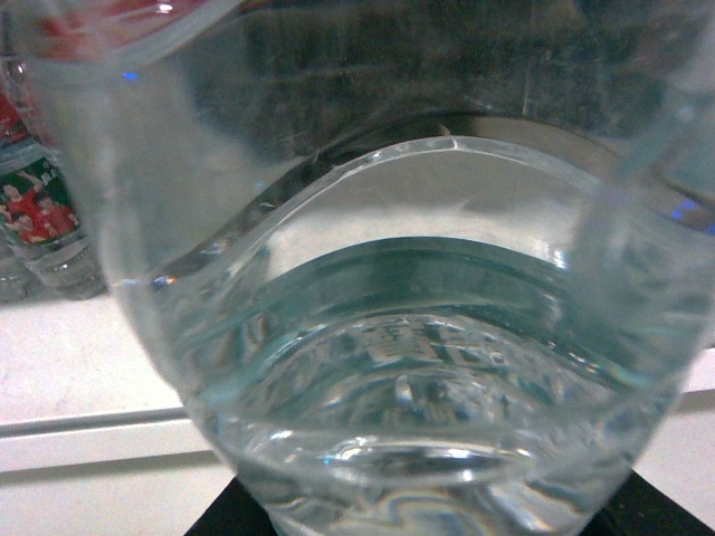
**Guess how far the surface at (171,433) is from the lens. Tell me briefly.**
Roughly 0.269 meters.

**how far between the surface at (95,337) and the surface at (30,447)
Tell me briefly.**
Around 0.076 meters.

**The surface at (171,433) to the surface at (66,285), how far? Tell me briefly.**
About 0.145 meters, straight-line.

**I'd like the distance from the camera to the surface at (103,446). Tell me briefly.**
0.271 meters from the camera.

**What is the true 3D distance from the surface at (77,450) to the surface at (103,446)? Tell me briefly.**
About 0.017 meters.

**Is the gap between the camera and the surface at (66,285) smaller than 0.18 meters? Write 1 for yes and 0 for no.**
0

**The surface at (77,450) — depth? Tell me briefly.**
The camera is 0.273 meters from the surface at (77,450).

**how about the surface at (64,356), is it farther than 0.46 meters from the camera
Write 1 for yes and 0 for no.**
0

